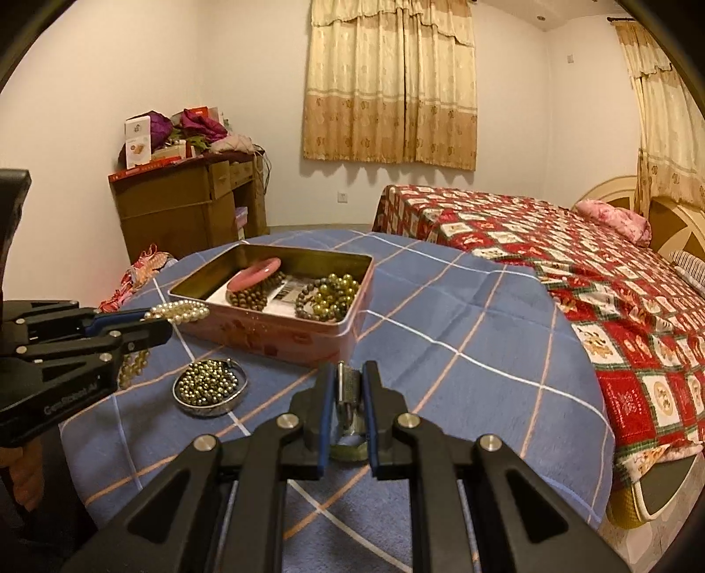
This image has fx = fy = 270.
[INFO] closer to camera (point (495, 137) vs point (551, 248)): point (551, 248)
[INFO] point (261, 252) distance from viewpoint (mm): 360
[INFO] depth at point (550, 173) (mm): 1952
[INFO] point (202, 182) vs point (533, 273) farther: point (202, 182)
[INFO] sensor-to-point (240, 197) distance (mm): 1732
